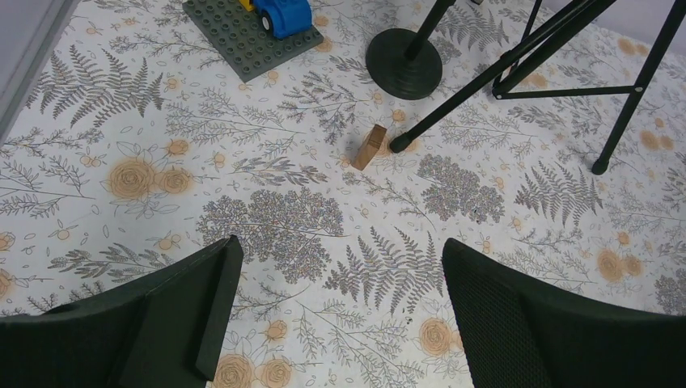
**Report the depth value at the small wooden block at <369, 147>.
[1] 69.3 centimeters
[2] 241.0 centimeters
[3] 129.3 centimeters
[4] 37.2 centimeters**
[4]

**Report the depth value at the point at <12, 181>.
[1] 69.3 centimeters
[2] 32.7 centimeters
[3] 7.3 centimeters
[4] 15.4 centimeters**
[2]

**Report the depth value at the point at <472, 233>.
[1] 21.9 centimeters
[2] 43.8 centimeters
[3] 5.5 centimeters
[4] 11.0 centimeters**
[2]

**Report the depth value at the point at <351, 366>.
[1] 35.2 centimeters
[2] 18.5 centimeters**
[1]

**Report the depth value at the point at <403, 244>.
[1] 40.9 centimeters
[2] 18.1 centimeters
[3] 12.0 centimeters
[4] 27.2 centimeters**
[1]

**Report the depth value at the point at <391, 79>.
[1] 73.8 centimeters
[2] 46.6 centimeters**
[2]

